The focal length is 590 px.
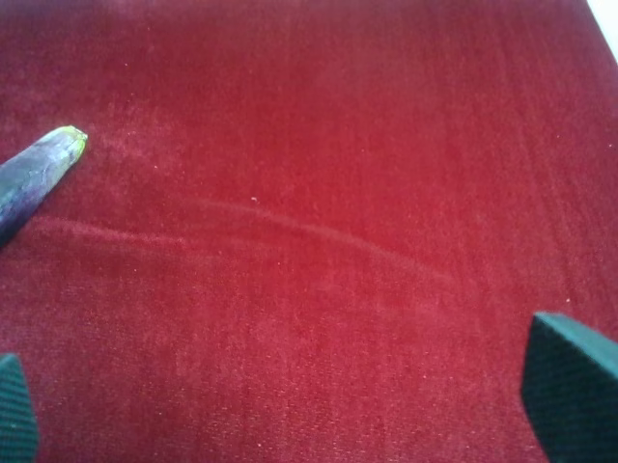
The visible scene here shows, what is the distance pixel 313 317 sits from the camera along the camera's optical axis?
1.382 ft

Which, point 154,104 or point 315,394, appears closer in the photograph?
point 315,394

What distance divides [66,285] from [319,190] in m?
0.207

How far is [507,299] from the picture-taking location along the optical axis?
0.433 m

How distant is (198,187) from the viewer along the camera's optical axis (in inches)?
19.35

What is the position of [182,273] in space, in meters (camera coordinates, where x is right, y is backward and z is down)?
(-0.099, -0.443, 0.022)

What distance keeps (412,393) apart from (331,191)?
182mm

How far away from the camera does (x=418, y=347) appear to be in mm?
409

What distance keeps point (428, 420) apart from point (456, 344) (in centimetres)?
5.9

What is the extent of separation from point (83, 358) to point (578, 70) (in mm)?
519

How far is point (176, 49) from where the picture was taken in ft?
1.957

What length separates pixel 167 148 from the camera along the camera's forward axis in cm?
51.6

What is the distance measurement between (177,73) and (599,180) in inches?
15.54

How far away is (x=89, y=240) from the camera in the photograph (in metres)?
0.458

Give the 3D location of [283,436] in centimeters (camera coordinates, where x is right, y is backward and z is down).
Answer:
(-2.0, -37.1, 12.0)

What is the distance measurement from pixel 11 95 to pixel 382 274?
38.4 cm

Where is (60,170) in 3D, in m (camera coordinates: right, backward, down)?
(-0.206, -0.483, -0.059)

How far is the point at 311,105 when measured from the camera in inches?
21.70

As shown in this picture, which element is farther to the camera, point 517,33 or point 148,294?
point 517,33

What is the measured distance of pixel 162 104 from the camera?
0.548 metres

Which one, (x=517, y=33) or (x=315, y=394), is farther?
(x=517, y=33)
